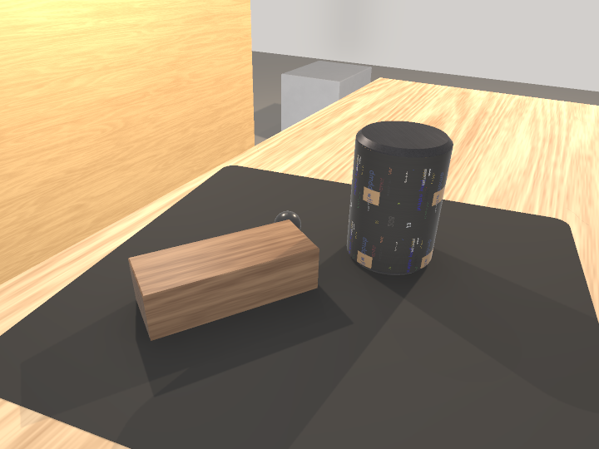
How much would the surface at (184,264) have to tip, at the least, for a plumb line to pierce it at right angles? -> 0°
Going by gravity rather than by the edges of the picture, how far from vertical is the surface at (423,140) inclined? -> 90°
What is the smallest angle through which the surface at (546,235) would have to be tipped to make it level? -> 0°
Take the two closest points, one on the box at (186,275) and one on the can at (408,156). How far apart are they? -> 0.045 m
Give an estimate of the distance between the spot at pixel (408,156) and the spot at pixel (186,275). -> 0.174 m
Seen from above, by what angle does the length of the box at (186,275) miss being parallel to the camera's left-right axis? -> 28°
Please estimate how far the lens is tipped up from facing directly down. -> 60°
